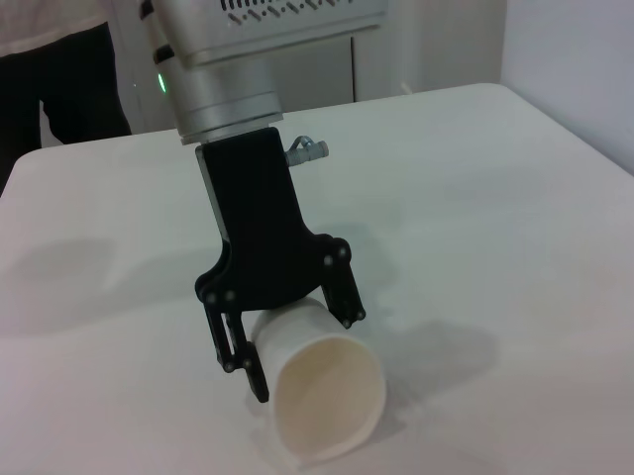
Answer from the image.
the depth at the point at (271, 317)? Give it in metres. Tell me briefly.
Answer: The estimated depth of the point at (271, 317) from the camera is 0.343 m.
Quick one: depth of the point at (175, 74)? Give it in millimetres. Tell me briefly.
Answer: The distance between the lens and the point at (175, 74) is 295 mm.
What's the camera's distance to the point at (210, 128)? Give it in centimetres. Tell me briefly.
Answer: The estimated depth of the point at (210, 128) from the camera is 30.2 cm.
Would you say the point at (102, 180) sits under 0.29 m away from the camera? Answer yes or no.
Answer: no
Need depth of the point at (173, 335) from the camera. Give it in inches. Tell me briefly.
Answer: The point at (173, 335) sits 17.4 in from the camera.
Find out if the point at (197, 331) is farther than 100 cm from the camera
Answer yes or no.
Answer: no
